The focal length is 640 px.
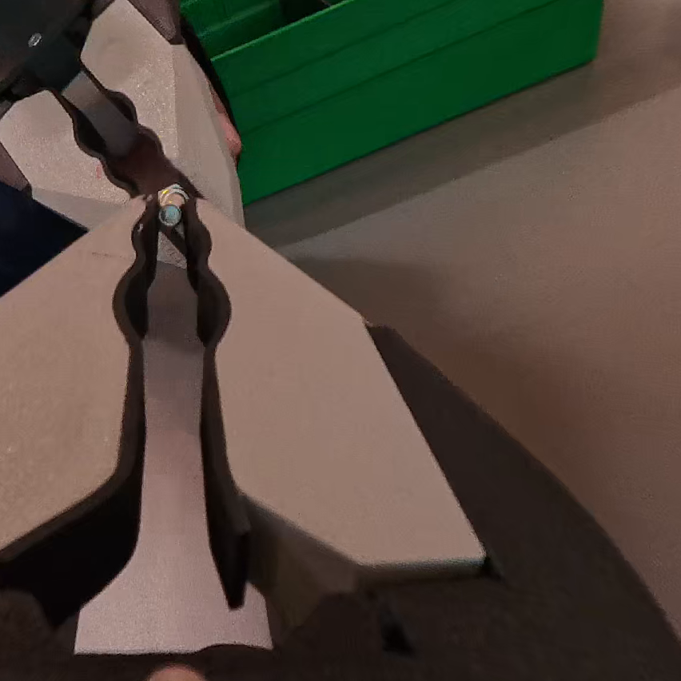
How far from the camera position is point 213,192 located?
0.527 ft

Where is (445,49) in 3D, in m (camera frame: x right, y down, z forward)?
(0.054, -0.167, 0.376)

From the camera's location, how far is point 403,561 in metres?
0.07

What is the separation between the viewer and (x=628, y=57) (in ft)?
1.39

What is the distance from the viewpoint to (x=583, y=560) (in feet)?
0.25

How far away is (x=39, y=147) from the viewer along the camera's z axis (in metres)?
0.18

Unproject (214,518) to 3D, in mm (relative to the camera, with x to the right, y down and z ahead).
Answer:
(-16, 21, 79)

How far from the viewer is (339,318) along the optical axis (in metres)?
0.10

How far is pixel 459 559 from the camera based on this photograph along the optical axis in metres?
0.07

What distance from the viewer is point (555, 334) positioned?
0.963 ft

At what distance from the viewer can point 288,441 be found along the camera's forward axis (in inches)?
3.16

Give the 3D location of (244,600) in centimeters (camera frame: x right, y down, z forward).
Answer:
(-3.8, 8.8, 23.3)
